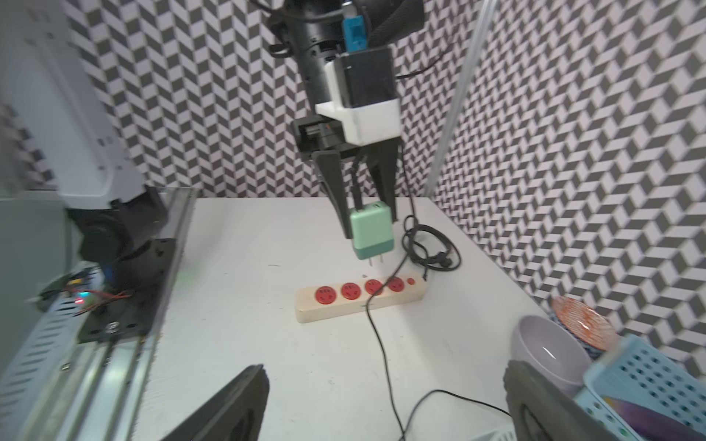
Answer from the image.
How far is the mint-green plug adapter at column 371, row 229 from the end of the gripper fingers? [cm] Answer in JSON.
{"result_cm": 12.0}
Left or right of the claw is the power strip at column 358, row 302? Answer in JSON.
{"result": "left"}
How far is the power strip at column 358, row 302 in front of your fingers, counting only the direction they point? [cm] Answer in JSON.
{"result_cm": 27.0}
